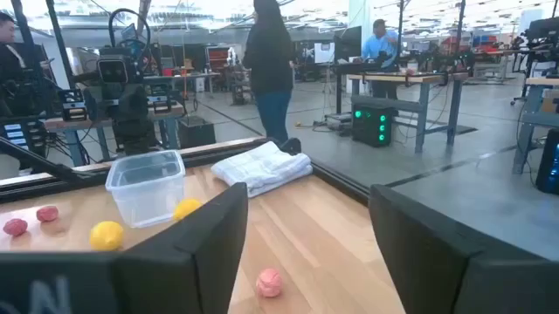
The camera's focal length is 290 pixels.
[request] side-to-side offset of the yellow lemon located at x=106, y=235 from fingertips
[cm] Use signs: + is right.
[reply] -26.0
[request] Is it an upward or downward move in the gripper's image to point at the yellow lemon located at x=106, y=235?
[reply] down
